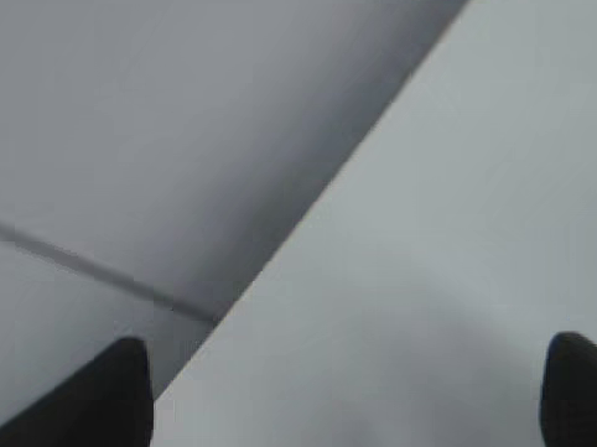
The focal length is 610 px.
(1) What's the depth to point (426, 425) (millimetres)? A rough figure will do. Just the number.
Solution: 240
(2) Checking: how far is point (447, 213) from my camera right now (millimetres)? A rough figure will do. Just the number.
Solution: 278
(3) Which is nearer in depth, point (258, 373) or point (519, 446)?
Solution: point (519, 446)
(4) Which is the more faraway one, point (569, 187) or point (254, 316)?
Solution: point (254, 316)
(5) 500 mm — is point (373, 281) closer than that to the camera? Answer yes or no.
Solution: yes
